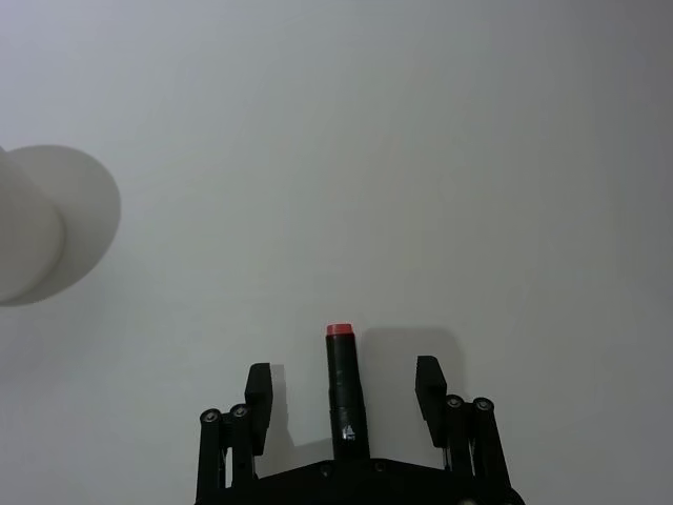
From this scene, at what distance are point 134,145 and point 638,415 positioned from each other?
340 mm

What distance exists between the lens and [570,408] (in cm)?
23.3

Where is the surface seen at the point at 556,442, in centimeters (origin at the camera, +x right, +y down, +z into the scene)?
(12.1, 10.5, 22.6)

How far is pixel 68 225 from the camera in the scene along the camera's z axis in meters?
0.237

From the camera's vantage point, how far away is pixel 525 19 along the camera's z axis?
306 mm

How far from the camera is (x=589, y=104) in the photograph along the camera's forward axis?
0.290 meters

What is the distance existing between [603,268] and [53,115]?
1.177 feet

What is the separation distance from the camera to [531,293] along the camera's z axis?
24.9 centimetres

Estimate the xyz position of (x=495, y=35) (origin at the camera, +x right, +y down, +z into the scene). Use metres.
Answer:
(0.115, -0.159, 0.299)

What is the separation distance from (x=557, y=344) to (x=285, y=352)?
6.27 inches

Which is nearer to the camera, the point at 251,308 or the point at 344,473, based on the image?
the point at 344,473

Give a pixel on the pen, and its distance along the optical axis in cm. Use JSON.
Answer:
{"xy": [342, 395], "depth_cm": 19.7}

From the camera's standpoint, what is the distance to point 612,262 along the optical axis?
0.852ft

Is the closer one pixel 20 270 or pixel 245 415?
pixel 245 415

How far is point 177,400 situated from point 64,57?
0.764 ft

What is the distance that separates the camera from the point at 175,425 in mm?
218

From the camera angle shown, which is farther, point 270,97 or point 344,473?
point 270,97

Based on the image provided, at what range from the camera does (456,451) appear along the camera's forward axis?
5.41 inches
